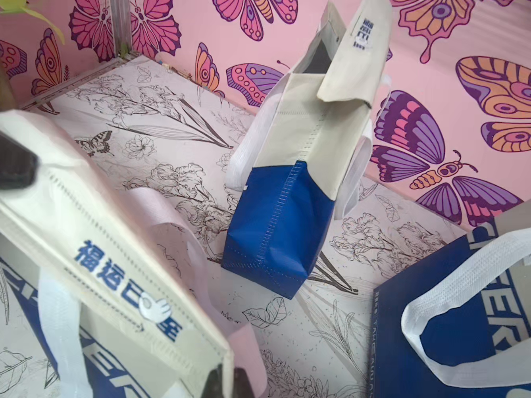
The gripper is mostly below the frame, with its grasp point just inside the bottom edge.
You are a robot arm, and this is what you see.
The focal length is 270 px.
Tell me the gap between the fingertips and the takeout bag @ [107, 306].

about 0.055 m

